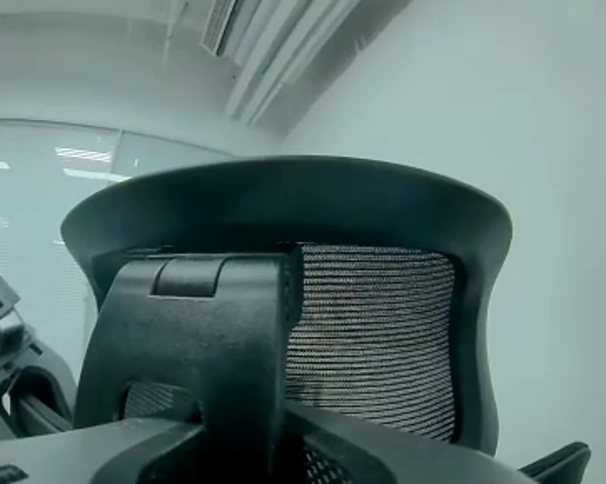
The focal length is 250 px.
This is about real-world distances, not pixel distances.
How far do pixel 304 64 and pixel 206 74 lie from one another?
0.990m

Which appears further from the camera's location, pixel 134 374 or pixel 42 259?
pixel 42 259

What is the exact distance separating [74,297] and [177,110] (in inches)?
65.01

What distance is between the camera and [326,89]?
5.806ft

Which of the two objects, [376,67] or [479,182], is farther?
[376,67]

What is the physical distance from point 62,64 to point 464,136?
2.809 meters

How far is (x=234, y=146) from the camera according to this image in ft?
6.745

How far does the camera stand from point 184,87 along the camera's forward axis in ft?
6.216

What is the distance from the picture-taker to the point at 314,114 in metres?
1.885

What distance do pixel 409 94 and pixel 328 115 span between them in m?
0.694

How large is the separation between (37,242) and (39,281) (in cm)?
25.7

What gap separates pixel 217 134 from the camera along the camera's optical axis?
1.990 metres

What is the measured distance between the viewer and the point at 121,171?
4.907 ft

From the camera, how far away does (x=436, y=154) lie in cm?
99.5

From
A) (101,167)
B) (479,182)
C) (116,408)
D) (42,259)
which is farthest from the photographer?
(101,167)

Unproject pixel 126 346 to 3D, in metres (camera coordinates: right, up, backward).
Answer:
(-0.062, -0.037, -0.071)

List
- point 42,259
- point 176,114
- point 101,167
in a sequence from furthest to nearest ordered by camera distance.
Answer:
1. point 176,114
2. point 101,167
3. point 42,259

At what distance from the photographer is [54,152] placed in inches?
48.58

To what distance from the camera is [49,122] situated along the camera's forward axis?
122.7cm

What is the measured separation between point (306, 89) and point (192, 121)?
0.997m

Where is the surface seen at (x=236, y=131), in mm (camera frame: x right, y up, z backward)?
(-558, 989, -2093)

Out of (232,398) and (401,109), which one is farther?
(401,109)

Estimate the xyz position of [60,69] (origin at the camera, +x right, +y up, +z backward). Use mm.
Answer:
(-1886, 1522, -1295)
